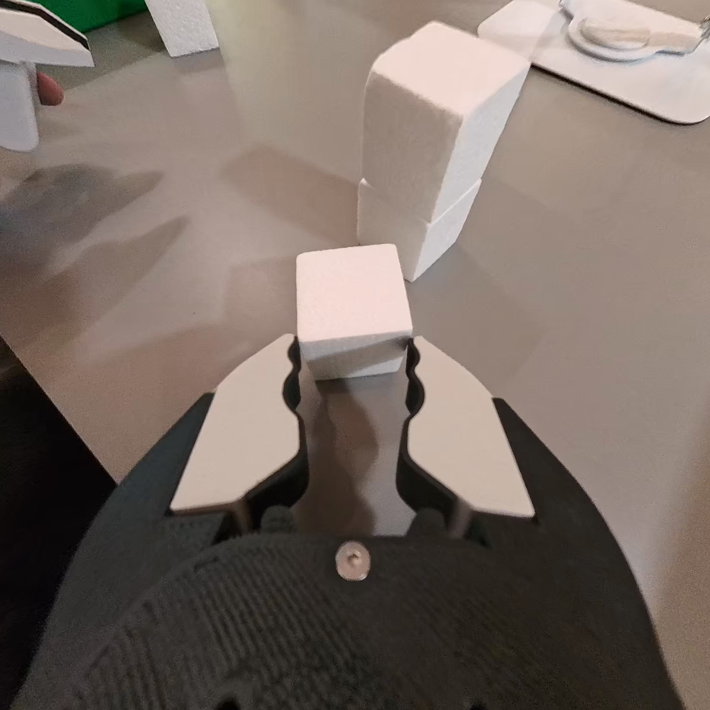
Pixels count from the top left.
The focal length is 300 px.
depth check: the spot at [541, 300] vs the spot at [280, 51], which is farther
Return JSON.
=> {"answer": "spot at [280, 51]"}
the spot at [143, 302] vs the spot at [117, 453], which is further away
Return JSON.
=> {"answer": "spot at [143, 302]"}
Is the spot at [478, 466] nearer the camera than the spot at [374, 389] is? Return JSON.
=> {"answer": true}
Tell me the distance from the viewpoint to the spot at [447, 302]. Measure in millimetres. Return JSON.
=> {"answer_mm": 190}
Find the real distance, not the image one, between the spot at [541, 300] and the spot at [478, 466]. Measure in millimetres. Return JSON.
=> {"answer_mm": 161}
